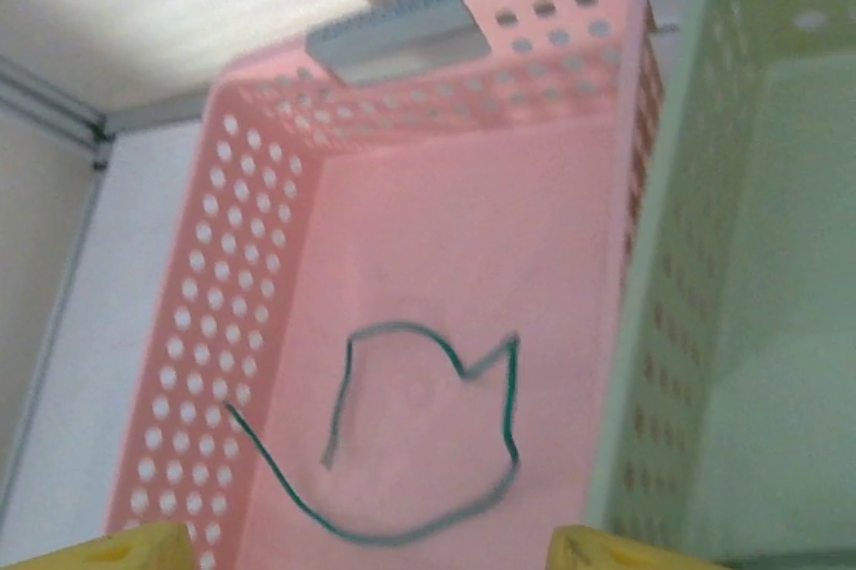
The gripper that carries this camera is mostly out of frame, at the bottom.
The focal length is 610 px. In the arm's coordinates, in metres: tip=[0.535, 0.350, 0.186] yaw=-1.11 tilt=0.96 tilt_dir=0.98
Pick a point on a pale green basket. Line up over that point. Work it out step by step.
Pale green basket: at (727, 447)
Spot straight below the gripper: (624, 545)
Gap right in the image ≈ 0.037 m
Gap up in the image ≈ 0.033 m
Image right, in the arm's axes = (cos(yaw), sin(yaw)) = (cos(-1.11), sin(-1.11)) = (0.445, -0.896)
Image up, in the arm's axes = (-sin(yaw), cos(yaw)) = (0.896, 0.445)
Move = gap right · image right + gap up · image up = 0.037 · (0.445, -0.896) + 0.033 · (0.896, 0.445) = (0.046, -0.018) m
New position = tip + move = (0.535, 0.350) + (0.046, -0.018) = (0.581, 0.332) m
Distance to move = √(0.046² + (-0.018)²) = 0.049 m
Lined up already (within 0.02 m)? 0.049 ≥ 0.02, so no
